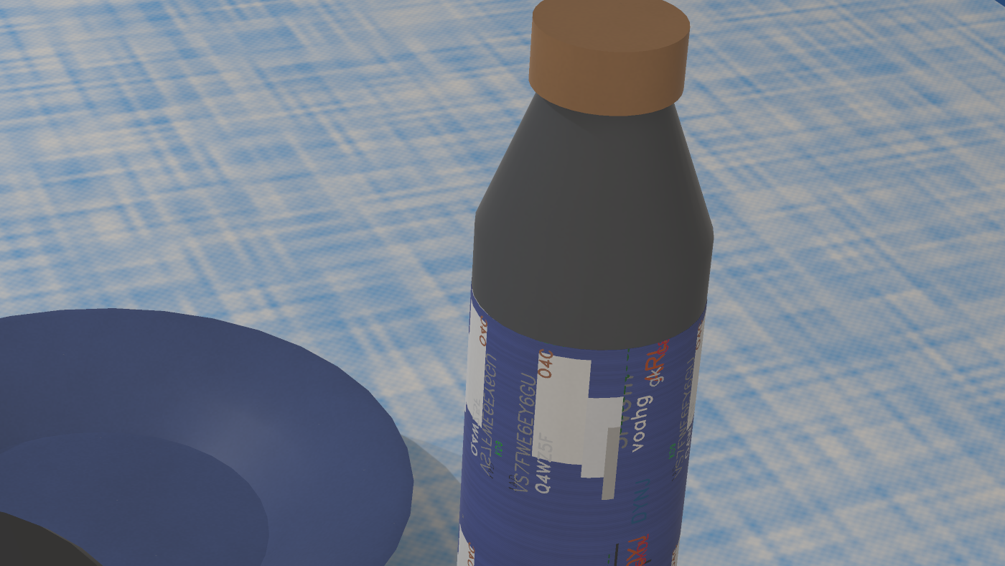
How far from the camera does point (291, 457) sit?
514 mm

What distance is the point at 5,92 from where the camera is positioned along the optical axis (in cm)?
70.0

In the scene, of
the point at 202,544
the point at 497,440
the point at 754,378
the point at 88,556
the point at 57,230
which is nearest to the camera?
the point at 88,556

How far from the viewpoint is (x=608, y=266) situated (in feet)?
1.34

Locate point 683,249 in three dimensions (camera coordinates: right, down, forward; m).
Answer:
(0.035, -0.006, 0.415)

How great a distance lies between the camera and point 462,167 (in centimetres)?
67.0

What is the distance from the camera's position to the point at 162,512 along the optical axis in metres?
0.50

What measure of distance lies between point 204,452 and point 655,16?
17.8cm

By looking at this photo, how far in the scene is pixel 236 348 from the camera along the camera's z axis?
1.770ft

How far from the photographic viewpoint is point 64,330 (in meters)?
0.54

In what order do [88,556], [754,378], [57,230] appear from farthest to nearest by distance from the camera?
1. [57,230]
2. [754,378]
3. [88,556]

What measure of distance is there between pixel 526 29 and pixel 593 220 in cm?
36.7

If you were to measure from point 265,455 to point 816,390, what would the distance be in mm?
150

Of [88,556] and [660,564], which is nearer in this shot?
[88,556]

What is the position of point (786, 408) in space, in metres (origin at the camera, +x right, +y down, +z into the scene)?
(0.074, 0.033, 0.561)

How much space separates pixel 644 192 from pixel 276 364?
0.16 meters

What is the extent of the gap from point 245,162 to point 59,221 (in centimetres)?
6.6

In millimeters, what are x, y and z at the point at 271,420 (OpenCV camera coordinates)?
(-56, 34, 524)

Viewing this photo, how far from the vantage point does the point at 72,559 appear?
0.32m

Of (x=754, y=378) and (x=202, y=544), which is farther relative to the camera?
(x=754, y=378)

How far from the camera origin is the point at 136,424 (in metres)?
0.53

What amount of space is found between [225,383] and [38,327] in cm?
5.0
